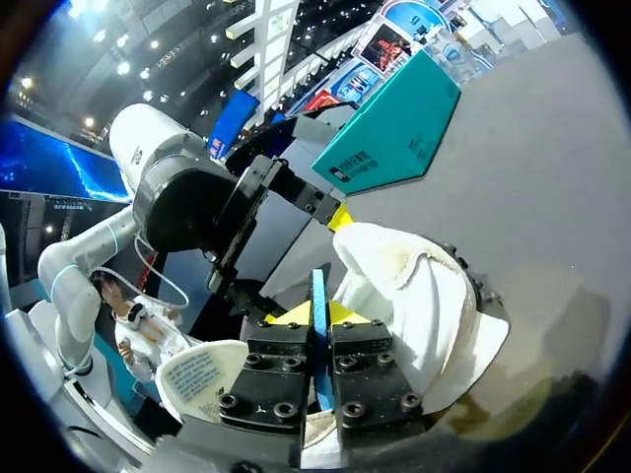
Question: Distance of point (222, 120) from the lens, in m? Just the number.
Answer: 5.61

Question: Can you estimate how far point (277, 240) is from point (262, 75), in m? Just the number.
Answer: 6.46

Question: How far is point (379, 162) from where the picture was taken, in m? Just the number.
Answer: 0.36

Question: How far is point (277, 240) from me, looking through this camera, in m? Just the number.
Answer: 2.55

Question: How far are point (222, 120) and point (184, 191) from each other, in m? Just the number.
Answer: 7.15

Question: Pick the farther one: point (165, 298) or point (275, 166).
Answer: point (165, 298)

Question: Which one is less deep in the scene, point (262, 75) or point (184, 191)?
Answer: point (184, 191)

